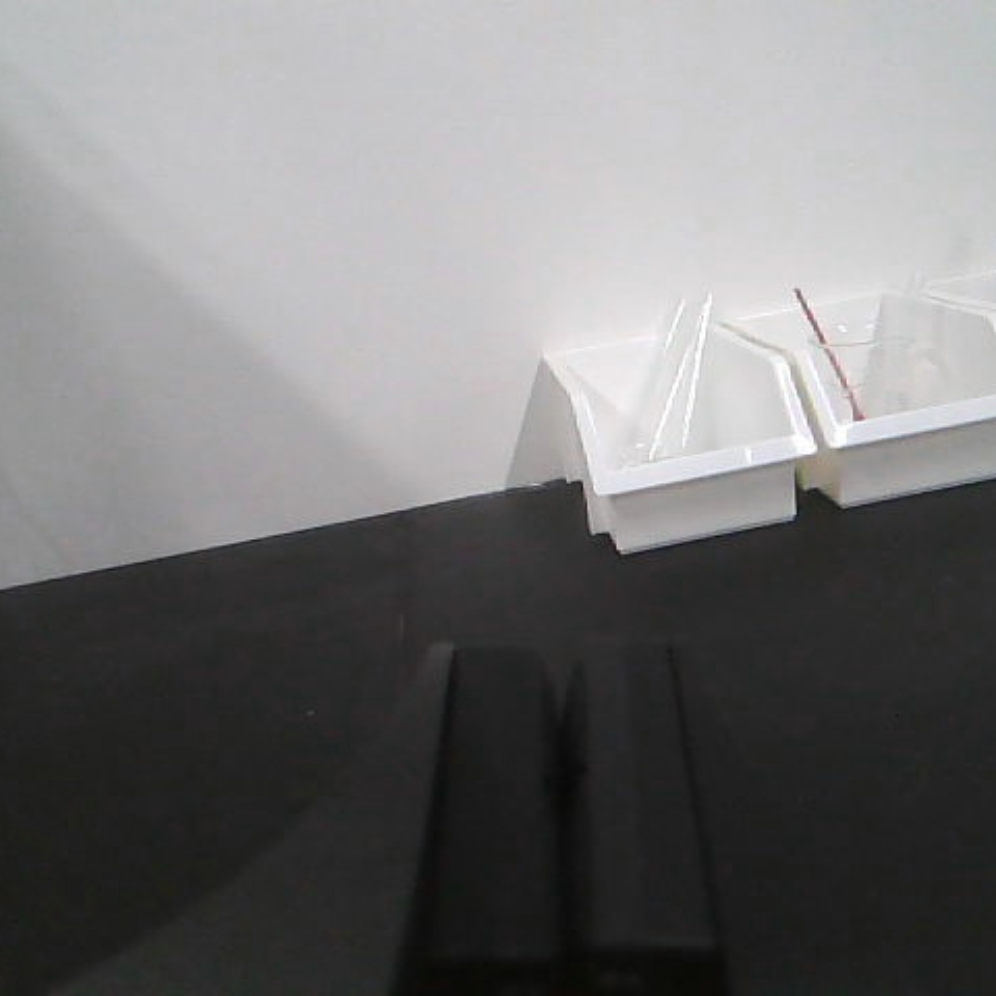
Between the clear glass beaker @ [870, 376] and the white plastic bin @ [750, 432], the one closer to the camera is the white plastic bin.
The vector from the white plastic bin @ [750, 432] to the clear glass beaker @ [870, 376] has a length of 185 mm.
